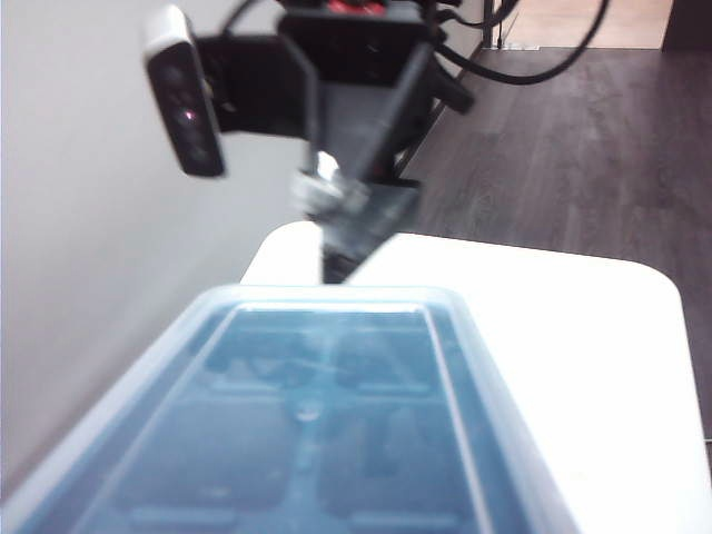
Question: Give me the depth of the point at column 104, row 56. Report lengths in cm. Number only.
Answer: 70.8

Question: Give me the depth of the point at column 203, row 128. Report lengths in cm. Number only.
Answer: 24.7

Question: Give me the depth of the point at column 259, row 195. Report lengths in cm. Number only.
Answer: 112.6

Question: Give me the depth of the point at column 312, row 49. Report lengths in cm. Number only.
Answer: 20.1

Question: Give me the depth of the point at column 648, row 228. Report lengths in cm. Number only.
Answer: 151.4

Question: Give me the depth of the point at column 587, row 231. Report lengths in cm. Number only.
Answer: 152.7

